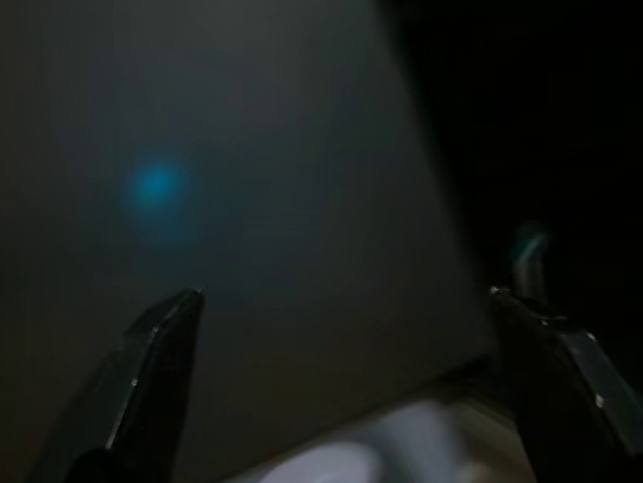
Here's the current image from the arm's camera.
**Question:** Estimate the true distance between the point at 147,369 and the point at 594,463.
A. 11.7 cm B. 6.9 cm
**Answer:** B

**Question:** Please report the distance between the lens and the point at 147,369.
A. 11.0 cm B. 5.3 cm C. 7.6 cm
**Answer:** C

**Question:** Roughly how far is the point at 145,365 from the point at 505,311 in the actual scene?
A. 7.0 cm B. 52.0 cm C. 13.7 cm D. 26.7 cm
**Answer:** A

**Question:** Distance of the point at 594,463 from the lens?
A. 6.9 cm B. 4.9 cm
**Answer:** A

